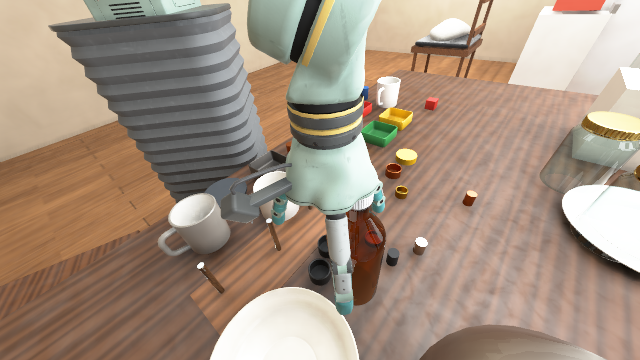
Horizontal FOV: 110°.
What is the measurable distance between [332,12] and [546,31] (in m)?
3.06

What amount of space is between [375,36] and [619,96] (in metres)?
4.81

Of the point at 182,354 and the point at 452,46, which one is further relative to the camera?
the point at 452,46

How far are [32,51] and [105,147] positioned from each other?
109.4 cm

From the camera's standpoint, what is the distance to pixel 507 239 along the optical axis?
1.441 ft

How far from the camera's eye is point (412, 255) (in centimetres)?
43.0

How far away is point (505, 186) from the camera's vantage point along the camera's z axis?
0.54 meters

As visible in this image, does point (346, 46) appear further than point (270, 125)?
No

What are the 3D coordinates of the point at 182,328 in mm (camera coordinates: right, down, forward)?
(-221, 239, 366)

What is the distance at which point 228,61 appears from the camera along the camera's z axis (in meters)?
0.65

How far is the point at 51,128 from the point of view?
2.53 meters

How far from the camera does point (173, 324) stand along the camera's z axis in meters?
0.37

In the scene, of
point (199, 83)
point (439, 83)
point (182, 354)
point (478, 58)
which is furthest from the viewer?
point (478, 58)

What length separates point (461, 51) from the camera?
236.2cm

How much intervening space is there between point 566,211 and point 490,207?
12.7 centimetres

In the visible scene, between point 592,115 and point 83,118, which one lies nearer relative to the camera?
point 592,115

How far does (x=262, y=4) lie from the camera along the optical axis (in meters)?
0.11

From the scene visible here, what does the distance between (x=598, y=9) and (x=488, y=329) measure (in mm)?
3049

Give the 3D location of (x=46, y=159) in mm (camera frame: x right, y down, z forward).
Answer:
(-2785, -209, 2319)

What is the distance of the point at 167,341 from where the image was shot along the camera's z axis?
354 mm

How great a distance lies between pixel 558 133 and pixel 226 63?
100.4 cm

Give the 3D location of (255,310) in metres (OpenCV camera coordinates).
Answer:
(-0.097, 0.197, 0.343)

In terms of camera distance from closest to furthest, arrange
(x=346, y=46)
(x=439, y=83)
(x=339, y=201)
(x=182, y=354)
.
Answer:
1. (x=346, y=46)
2. (x=339, y=201)
3. (x=182, y=354)
4. (x=439, y=83)
